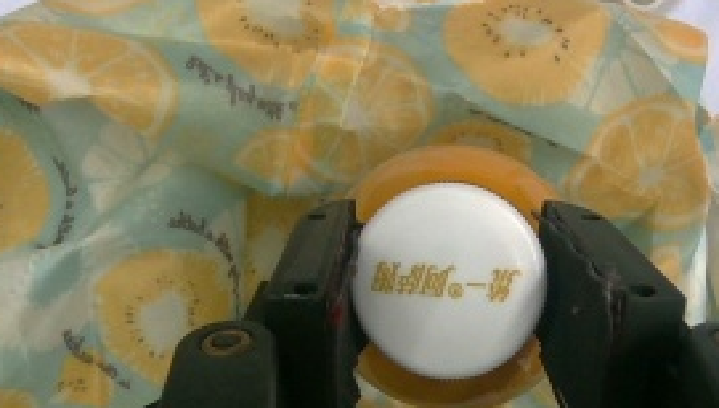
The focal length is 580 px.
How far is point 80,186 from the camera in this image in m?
0.194

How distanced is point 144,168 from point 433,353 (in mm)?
132

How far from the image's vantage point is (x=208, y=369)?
0.068 metres

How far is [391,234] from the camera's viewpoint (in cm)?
9.4

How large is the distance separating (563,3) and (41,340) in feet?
0.616

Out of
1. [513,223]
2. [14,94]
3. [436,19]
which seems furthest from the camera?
[436,19]

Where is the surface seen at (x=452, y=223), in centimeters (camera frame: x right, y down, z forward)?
(1.5, 0.3, 9.2)

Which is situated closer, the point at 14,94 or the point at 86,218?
the point at 14,94

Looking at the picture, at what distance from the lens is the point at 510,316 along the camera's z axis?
3.58 inches

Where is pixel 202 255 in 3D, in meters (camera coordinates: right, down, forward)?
(-0.052, 0.017, 0.194)

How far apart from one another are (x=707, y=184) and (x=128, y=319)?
188 millimetres

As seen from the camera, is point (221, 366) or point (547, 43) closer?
point (221, 366)

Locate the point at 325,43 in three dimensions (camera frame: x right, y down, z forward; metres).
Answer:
(-0.010, -0.050, 0.182)

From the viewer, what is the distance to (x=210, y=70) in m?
0.174

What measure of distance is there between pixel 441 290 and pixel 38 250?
13.7 cm

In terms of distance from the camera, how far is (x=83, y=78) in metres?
0.158

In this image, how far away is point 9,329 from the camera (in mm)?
169

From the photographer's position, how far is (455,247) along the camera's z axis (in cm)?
9.2

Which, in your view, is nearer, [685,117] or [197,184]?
[685,117]

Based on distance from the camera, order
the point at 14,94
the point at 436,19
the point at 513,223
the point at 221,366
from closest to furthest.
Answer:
the point at 221,366
the point at 513,223
the point at 14,94
the point at 436,19

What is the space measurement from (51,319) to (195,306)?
4.1 cm

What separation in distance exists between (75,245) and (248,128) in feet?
0.200

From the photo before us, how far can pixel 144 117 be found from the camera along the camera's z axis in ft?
0.545
